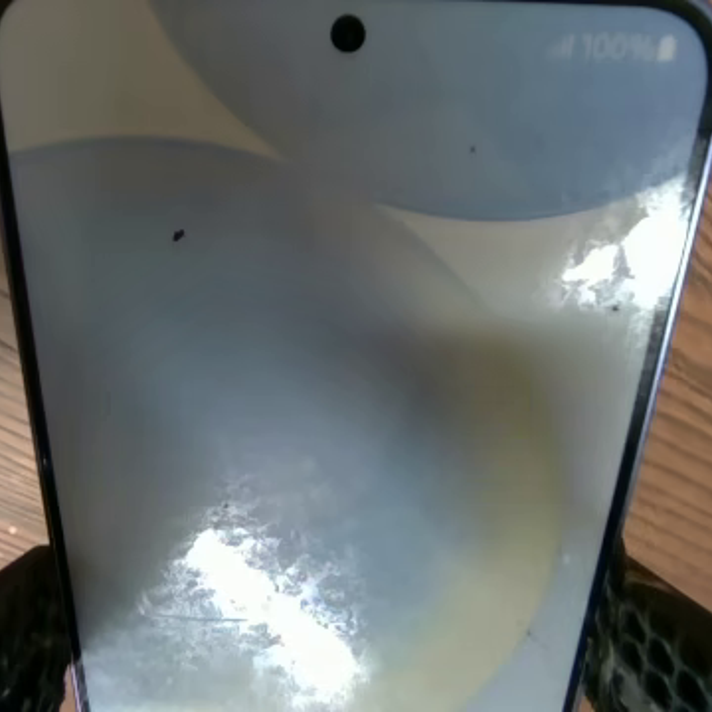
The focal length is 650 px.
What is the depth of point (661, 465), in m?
0.252
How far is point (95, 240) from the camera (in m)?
0.069
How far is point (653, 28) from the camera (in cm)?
6.1
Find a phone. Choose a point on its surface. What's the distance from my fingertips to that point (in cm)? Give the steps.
Where the fingertips would meet: pixel (335, 584), depth ~ 9.5 cm
Phone: pixel (351, 198), depth ~ 6.6 cm
Ahead = object depth - fingertip depth = 6.6 - 9.5 = -2.9 cm
Right of the fingertips ~ 0.2 cm
Down from the fingertips ~ -5.0 cm
Straight-line distance = sqrt(ahead**2 + right**2 + down**2) = sqrt((-2.9)**2 + 0.2**2 + (-5.0)**2) = 5.8 cm
